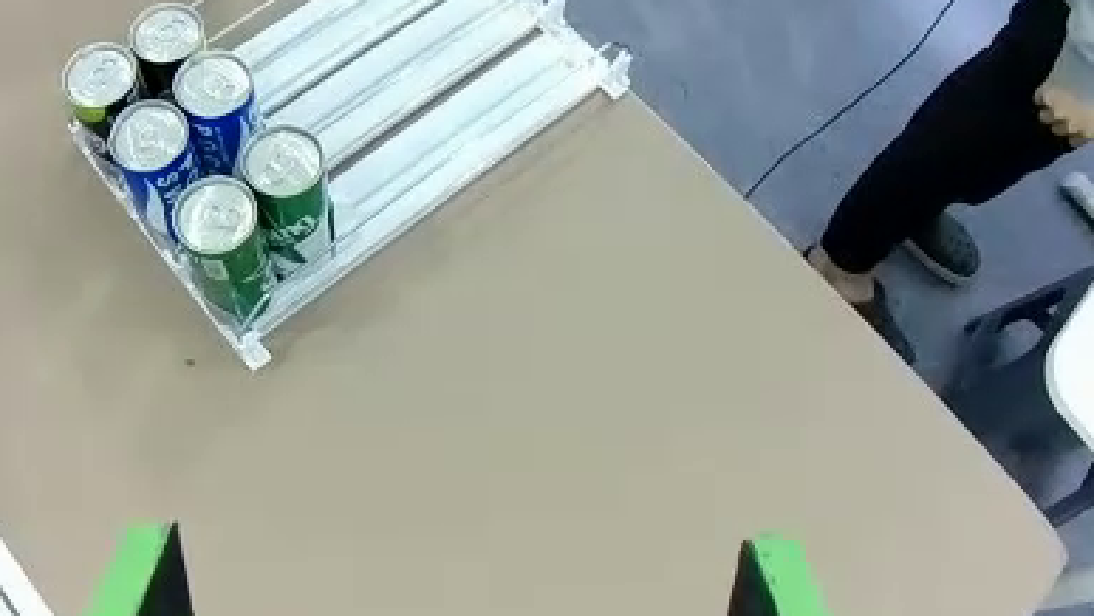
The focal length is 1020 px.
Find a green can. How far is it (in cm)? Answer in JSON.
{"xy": [213, 216], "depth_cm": 60.3}
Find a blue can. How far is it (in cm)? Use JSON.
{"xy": [213, 89], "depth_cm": 63.4}
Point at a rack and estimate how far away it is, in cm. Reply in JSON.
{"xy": [428, 63], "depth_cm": 81.0}
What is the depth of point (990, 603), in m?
0.664
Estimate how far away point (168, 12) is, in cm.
67.7
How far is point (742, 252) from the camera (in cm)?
76.2
